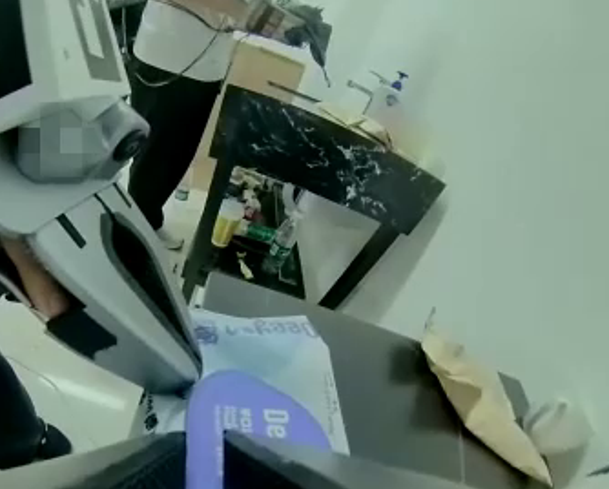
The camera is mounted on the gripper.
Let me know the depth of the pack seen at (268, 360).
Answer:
14 cm.
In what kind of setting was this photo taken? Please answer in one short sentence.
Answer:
It is an indoor room with pale walls and dark tables.
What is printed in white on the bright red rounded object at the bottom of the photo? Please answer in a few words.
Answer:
The object is purple, with white lettering.
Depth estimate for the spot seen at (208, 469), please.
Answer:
9 cm.
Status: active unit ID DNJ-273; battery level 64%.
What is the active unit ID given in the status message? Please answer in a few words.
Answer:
The unit ID is DNJ-273.
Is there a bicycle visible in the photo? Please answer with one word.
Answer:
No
